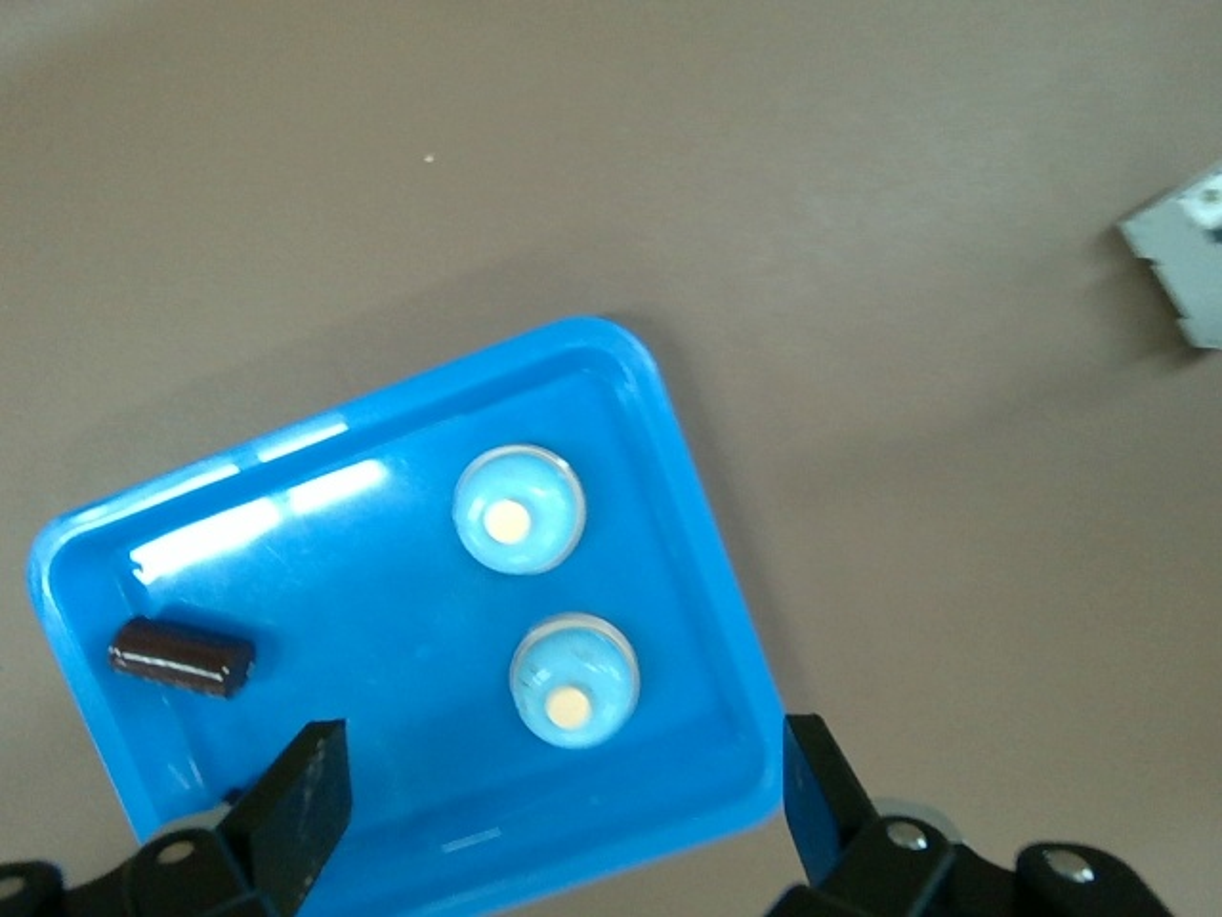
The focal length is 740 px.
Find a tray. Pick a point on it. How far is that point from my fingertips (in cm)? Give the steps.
Where the fingertips would meet: pixel (566, 730), depth ≈ 16.4 cm
Tray: pixel (308, 543), depth ≈ 38.4 cm
Ahead = object depth − fingertip depth = 38.4 − 16.4 = 22.0 cm
Right of the fingertips ≈ -14.9 cm
Down from the fingertips ≈ -1.7 cm
Total distance = √(ahead² + right² + down²) = √(22.0² + (-14.9)² + (-1.7)²) = 26.6 cm
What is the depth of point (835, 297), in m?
0.364
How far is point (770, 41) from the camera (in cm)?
35.4
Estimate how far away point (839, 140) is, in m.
0.357
